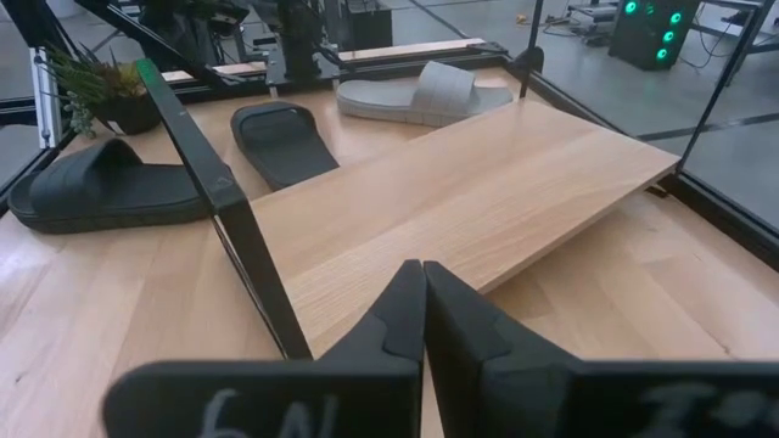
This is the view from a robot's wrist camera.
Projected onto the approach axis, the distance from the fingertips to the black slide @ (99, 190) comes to 28.1 centimeters.
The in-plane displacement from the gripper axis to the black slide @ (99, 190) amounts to 29.8 centimeters to the left and 5.7 centimeters down.
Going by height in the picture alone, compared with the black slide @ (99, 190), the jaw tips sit lower.
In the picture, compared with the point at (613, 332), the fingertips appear higher.
